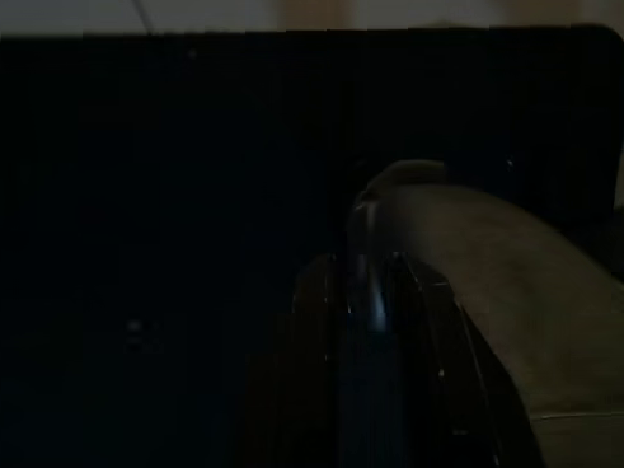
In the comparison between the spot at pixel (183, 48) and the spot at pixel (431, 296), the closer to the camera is the spot at pixel (431, 296).
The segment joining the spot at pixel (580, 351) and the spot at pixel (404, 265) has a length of 0.049 metres.
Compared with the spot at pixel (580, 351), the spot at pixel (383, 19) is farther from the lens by 0.395 metres.
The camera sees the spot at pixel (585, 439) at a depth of 0.098 metres.
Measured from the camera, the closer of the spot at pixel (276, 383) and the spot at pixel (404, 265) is the spot at pixel (276, 383).
